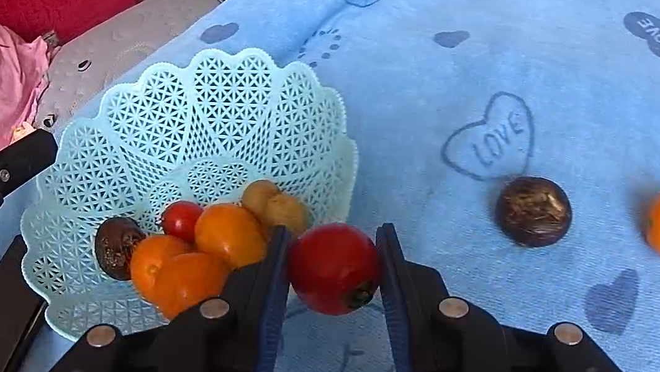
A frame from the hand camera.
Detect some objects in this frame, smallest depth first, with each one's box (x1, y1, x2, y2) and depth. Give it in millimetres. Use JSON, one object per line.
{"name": "orange fruit", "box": [151, 252, 231, 319], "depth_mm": 155}
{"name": "dark brown passion fruit", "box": [495, 176, 572, 248], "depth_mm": 169}
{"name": "orange fruit", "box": [130, 235, 192, 302], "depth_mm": 180}
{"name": "orange fruit", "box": [195, 203, 267, 269], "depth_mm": 186}
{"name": "dark brown passion fruit", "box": [94, 217, 145, 281], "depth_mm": 188}
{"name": "small brown fruit", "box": [261, 192, 309, 236], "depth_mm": 191}
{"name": "small brown fruit", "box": [241, 180, 280, 221], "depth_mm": 212}
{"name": "light blue plastic basket", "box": [21, 49, 358, 340], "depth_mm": 277}

